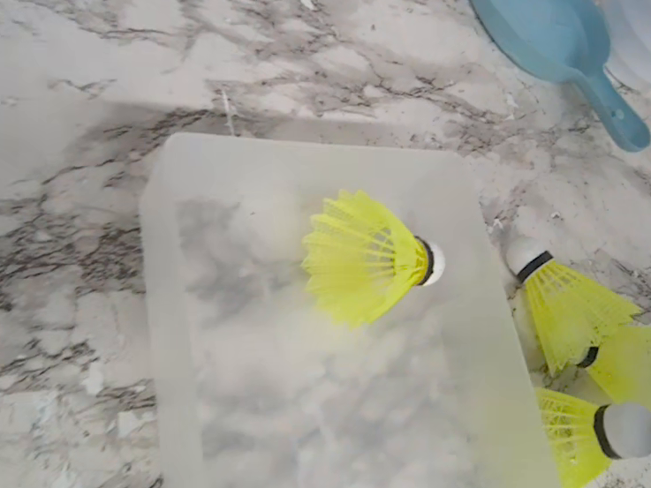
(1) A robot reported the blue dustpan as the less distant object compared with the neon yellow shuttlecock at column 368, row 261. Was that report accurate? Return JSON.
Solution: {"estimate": "no"}
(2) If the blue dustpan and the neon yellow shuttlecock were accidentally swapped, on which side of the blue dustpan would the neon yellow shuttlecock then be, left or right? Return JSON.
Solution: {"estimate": "right"}
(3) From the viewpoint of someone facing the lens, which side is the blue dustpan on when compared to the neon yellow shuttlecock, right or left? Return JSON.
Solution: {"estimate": "left"}
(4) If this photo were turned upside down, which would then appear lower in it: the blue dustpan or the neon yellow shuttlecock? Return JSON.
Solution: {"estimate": "the blue dustpan"}
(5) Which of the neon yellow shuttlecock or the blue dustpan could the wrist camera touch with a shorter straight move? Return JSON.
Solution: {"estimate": "the neon yellow shuttlecock"}
